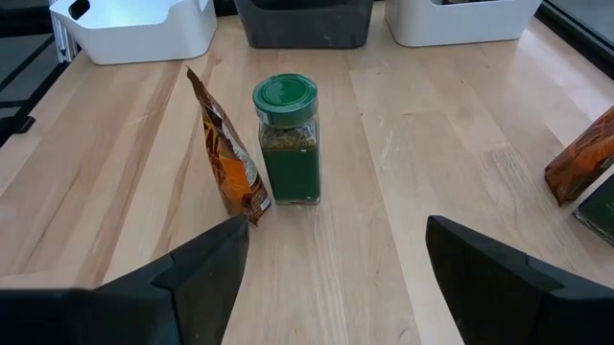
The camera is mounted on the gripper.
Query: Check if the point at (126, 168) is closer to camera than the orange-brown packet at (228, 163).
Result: No.
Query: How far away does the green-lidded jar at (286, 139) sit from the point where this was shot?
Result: 21.9 centimeters.
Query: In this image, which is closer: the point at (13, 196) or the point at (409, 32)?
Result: The point at (13, 196).
